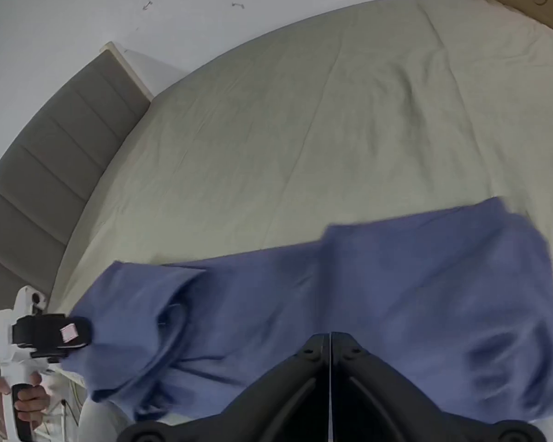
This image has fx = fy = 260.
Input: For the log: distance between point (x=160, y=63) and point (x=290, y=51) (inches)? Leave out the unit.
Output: 29.8
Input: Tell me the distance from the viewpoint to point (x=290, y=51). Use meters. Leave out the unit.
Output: 0.612
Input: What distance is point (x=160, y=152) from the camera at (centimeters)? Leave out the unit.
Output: 59.1
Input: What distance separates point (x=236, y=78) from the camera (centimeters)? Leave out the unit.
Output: 65.2
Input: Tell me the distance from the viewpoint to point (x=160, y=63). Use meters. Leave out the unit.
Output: 1.013
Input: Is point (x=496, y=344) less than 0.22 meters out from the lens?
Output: yes
